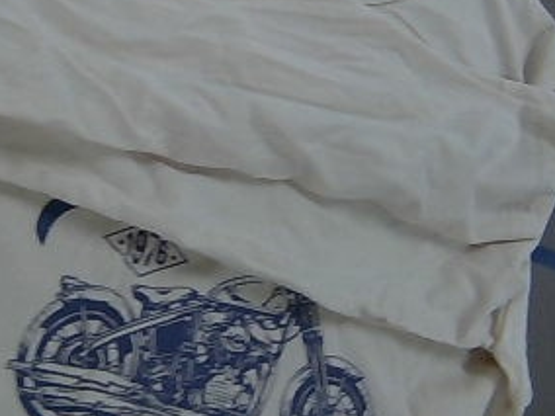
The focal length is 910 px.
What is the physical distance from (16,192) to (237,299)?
108 millimetres

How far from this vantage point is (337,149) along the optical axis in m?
0.416

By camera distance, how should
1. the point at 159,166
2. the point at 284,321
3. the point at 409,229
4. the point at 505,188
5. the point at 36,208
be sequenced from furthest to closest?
1. the point at 505,188
2. the point at 409,229
3. the point at 284,321
4. the point at 159,166
5. the point at 36,208

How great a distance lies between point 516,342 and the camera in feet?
1.560

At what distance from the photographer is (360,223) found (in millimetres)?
424

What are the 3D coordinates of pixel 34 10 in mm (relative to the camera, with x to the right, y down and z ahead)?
(-89, -73, 324)

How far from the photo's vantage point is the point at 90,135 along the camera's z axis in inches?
12.89

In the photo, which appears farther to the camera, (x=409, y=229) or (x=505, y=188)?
(x=505, y=188)

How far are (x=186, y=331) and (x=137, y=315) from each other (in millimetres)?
23

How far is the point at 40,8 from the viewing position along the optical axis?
0.326m

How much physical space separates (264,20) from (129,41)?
7.2 cm

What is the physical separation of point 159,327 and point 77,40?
11.6 centimetres

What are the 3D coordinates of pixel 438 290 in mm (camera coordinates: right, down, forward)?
(76, 39, 452)

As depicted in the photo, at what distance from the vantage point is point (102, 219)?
1.127 ft

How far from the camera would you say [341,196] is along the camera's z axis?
1.369 feet

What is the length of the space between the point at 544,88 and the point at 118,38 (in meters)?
0.262

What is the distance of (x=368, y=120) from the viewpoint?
1.413 feet

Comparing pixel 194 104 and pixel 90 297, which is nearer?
pixel 90 297

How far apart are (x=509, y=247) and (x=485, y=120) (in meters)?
0.066

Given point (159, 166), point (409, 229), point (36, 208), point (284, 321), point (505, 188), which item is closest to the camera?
point (36, 208)

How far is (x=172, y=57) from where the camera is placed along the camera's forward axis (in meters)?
0.362

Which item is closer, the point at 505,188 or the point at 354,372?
the point at 354,372

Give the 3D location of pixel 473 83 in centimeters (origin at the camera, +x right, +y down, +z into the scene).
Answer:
(10.1, -6.5, 48.1)
